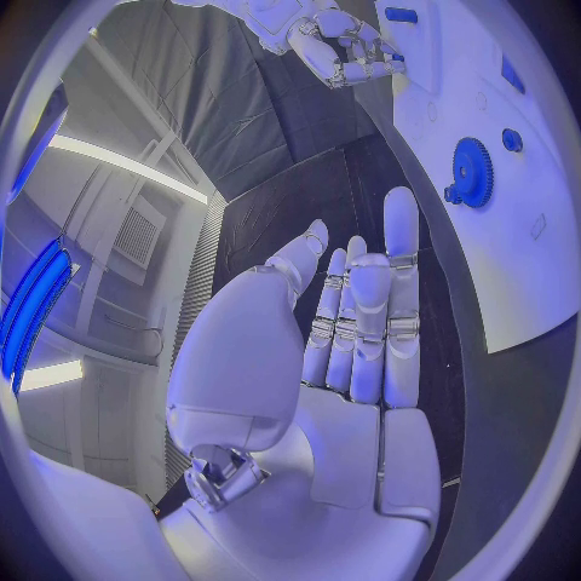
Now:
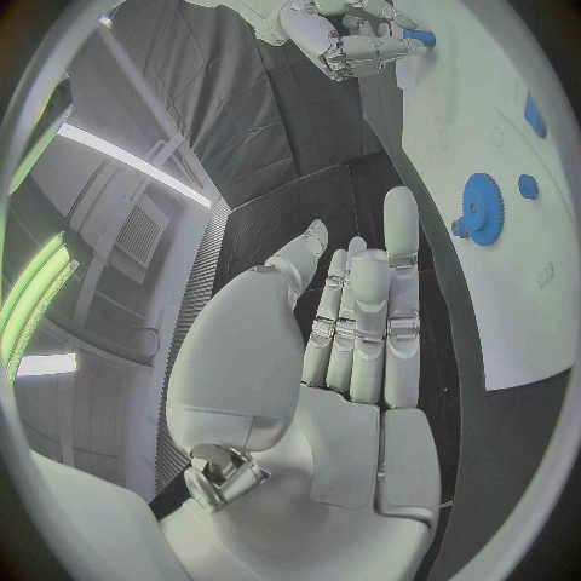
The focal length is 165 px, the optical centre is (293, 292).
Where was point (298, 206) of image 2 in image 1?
[294, 193]
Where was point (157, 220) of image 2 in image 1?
[154, 220]
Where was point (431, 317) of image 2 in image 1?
[431, 294]
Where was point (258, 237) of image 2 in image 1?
[255, 227]
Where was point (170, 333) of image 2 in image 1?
[173, 330]
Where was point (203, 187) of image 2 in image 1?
[198, 182]
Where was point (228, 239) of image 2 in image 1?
[225, 231]
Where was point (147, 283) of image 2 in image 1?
[147, 284]
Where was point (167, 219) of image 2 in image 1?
[164, 218]
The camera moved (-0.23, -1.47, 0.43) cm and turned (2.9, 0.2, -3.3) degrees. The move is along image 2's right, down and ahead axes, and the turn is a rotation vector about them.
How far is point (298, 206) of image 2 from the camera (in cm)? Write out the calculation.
Same point in image 1: (294, 193)
Lens distortion: too large to triangulate
Depth by eye ~ 108.0 cm
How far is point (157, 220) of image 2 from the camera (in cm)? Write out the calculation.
Same point in image 1: (154, 220)
Lens distortion: too large to triangulate
Depth by eye ~ 163.4 cm
